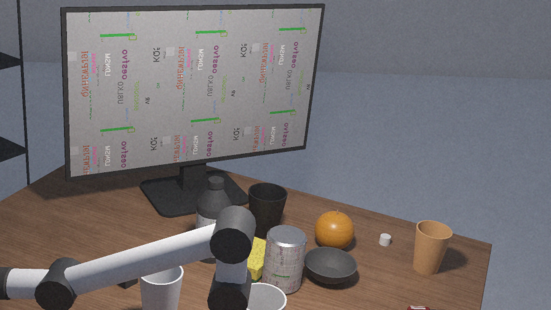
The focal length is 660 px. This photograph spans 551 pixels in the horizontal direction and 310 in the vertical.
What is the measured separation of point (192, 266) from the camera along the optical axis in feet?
4.200

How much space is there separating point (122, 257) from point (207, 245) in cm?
12.5

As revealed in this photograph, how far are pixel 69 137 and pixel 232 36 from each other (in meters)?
0.397

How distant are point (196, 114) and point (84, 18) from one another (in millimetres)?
323

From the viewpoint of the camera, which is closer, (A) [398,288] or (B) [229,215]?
(B) [229,215]

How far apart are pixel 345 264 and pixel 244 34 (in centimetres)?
53.1

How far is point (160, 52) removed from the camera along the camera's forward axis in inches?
53.00

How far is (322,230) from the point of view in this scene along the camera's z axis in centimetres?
135.2

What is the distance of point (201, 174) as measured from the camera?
1.534 metres

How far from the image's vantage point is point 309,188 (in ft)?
9.710

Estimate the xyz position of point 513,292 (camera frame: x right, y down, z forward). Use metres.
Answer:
(0.856, 0.495, 2.388)

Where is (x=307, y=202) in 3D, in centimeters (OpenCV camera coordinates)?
(7.5, 11.2, 156.1)

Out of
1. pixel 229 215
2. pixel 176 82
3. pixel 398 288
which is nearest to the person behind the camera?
pixel 229 215

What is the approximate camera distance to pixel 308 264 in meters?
1.297

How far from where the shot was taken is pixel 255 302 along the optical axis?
1.091m

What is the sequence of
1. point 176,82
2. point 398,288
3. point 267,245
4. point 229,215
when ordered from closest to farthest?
point 229,215
point 267,245
point 398,288
point 176,82

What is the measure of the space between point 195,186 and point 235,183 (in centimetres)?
10.1

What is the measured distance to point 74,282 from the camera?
0.910 metres

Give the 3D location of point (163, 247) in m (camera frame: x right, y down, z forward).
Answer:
(-0.148, 0.122, 0.878)

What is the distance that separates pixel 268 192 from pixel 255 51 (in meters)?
0.310

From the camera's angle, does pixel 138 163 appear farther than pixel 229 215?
Yes

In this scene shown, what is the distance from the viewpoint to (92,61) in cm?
128.5

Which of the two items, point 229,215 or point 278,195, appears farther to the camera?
point 278,195
